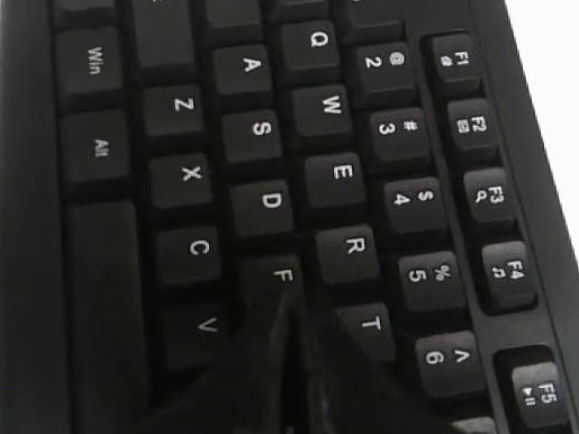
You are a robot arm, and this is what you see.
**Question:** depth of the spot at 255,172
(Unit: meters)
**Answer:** 0.139

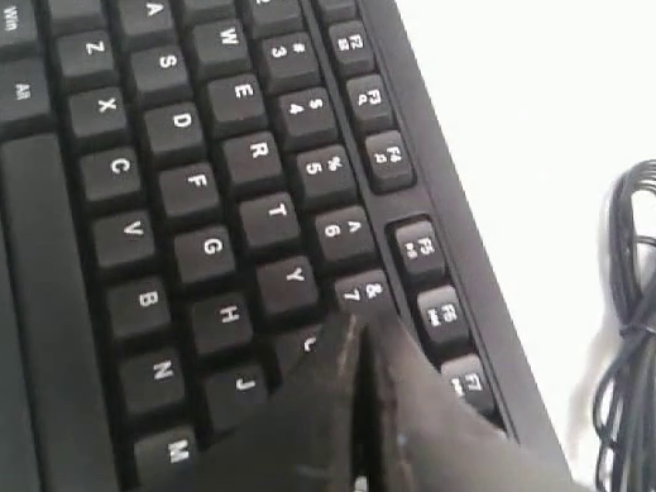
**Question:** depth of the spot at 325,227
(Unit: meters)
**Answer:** 0.172

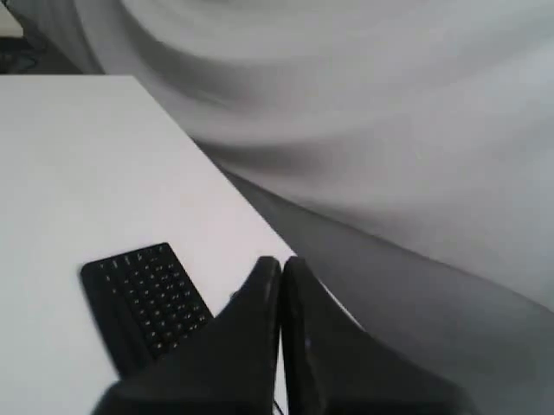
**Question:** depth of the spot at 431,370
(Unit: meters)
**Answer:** 0.819

